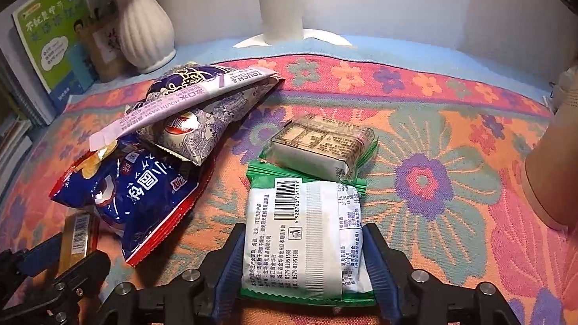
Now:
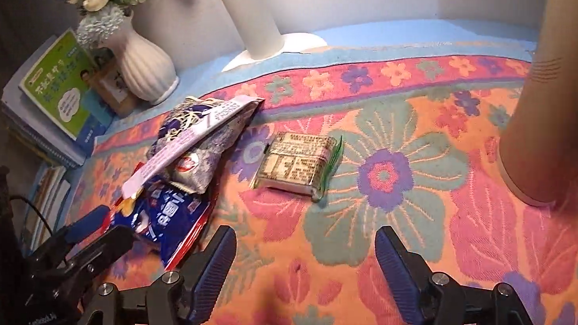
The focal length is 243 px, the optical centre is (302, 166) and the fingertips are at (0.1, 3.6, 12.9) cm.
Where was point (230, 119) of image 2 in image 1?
[247, 86]
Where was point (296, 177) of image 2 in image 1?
[325, 150]
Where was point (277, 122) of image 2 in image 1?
[297, 107]
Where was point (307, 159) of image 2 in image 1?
[341, 138]
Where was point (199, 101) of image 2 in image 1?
[206, 65]
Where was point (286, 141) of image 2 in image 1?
[314, 120]
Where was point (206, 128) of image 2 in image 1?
[217, 88]
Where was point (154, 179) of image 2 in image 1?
[132, 140]
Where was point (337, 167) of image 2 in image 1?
[370, 164]
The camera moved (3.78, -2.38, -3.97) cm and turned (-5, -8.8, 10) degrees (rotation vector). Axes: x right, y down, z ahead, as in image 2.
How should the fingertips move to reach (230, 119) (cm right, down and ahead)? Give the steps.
In image 1: (247, 86)
Lens distortion: small
With the camera's turn undone = (247, 86) rotated by (5, 8.8, -10) degrees = (269, 72)
Shift in y = 72 - 119 = -47 px
Pixels from centre = 72 - 166 = -94 px
Depth = (focal length × move down - pixels from centre × move ahead) / shift = (243 × (-2.38) - (-94) × (-3.97)) / (-47) = (-578.34 - 373.18) / (-47) = -951.52 / (-47) = 20.2 cm
Right of the camera ≈ -6.3 cm
Down from the camera ≈ -4.1 cm
Offset = (right, down, depth) - fingertips = (-6.3, -4.1, 20.2) - (0.1, 3.6, 12.9) = (-6.4, -7.7, 7.3) cm
Between the fingers? no
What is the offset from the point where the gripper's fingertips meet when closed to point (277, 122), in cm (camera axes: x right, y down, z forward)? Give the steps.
In image 1: (297, 107)
Lens distortion: small
With the camera's turn undone = (297, 107) rotated by (5, 8.8, -10) degrees = (322, 82)
Shift in x = 322 - 277 = 45 px
Pixels from centre = 322 - 302 = 20 px
Depth = (focal length × move right - pixels from centre × move ahead) / shift = (243 × 3.78 - 20 × (-3.97)) / 45 = (918.54 - (-79.4)) / 45 = 997.94 / 45 = 22.2 cm
Right of the camera = (x - centre x) × depth / focal length = (277 - 302) × 22.2 / 243 = -2.3 cm
Down from the camera = (y - centre y) × depth / focal length = (122 - 166) × 22.2 / 243 = -4.0 cm
Offset = (right, down, depth) - fingertips = (-2.3, -4.0, 22.2) - (0.1, 3.6, 12.9) = (-2.4, -7.6, 9.3) cm
Between the fingers? no
